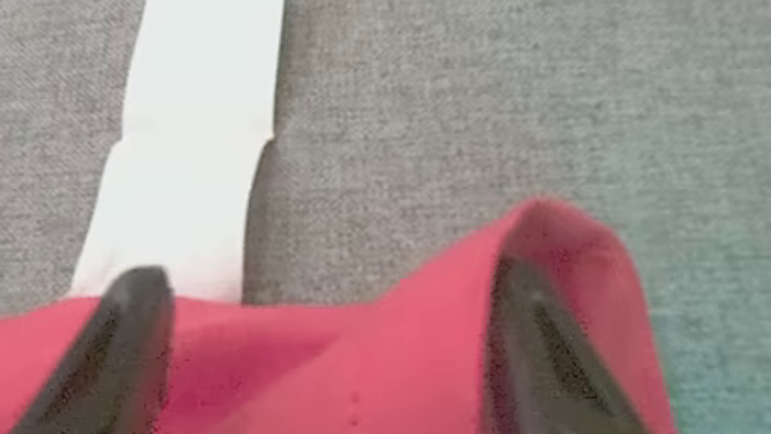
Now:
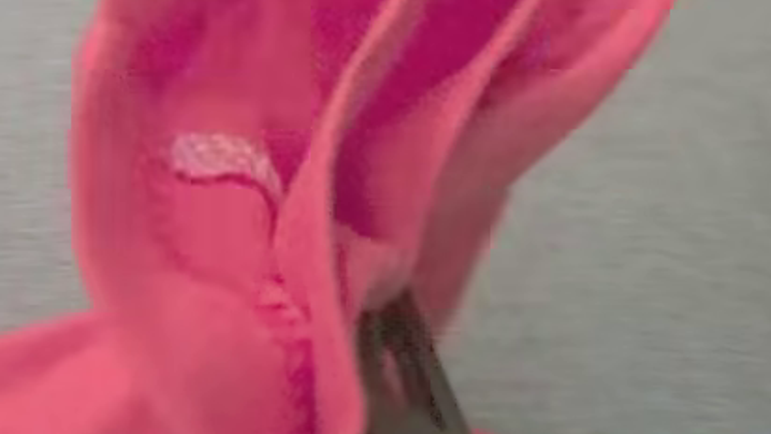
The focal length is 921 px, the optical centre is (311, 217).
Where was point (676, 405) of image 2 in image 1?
out of view
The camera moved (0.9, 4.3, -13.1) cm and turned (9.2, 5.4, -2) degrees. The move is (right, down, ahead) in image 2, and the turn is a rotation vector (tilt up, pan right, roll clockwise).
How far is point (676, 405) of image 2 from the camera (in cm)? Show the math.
Same point in image 1: out of view, so can't triangulate
Depth by eye ≈ 21.3 cm
